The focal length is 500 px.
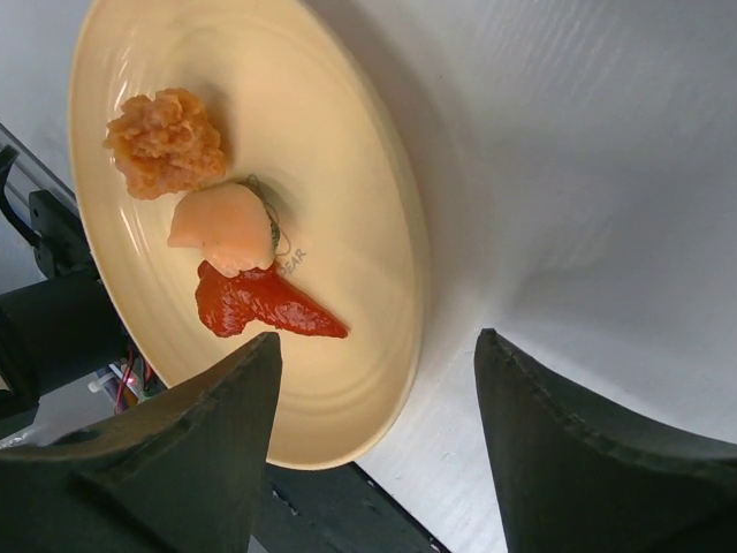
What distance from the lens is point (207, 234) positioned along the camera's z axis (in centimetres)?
19.9

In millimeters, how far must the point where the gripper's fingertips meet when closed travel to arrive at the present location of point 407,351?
24

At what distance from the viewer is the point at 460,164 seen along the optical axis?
15.0cm

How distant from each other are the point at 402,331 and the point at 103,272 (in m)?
0.171

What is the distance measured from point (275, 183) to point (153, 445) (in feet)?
0.455

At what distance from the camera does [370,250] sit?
17.5cm

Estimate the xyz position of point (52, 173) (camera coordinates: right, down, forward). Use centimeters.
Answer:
(-20.5, -6.7, 32.7)

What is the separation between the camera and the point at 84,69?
21.1cm

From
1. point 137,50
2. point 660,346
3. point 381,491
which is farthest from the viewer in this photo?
point 381,491

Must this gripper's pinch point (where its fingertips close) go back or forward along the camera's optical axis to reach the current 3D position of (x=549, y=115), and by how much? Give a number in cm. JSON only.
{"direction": "back", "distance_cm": 2.0}

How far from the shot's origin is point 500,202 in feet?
0.478

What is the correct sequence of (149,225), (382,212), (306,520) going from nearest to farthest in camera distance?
(382,212)
(149,225)
(306,520)

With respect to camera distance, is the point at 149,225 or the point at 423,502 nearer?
the point at 423,502

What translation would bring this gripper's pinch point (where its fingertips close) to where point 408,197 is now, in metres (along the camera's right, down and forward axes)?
(0.009, -0.043, 0.002)

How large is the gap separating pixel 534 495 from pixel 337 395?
4.96 inches

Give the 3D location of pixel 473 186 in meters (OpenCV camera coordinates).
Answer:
(0.032, -0.027, 0.149)

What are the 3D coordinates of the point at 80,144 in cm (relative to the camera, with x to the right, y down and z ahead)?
(-13.4, -6.2, 23.5)

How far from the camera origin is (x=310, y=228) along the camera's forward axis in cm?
19.1

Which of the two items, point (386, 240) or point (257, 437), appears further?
point (386, 240)

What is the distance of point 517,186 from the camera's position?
0.141 meters

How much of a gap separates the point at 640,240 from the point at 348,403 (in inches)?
4.98

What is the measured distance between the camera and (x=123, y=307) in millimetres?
261

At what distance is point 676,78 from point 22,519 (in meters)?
0.138

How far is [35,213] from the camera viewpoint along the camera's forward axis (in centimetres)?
34.8

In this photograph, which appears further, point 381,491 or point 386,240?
point 381,491

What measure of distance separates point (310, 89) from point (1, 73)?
27.0 centimetres

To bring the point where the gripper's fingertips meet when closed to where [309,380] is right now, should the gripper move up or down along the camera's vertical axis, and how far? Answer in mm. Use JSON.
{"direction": "down", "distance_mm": 27}
